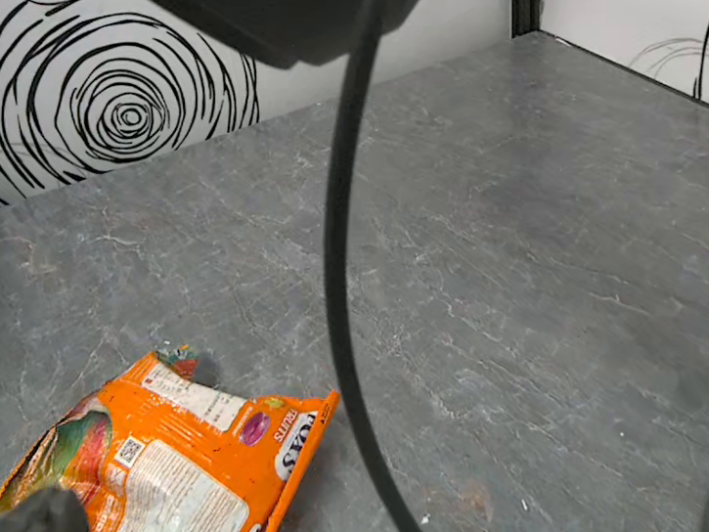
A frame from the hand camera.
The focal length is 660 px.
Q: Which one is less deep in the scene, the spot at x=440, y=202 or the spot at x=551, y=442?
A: the spot at x=551, y=442
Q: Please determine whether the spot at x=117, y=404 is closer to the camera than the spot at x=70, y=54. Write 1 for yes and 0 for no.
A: 1
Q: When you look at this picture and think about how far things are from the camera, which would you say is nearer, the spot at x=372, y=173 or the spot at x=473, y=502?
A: the spot at x=473, y=502
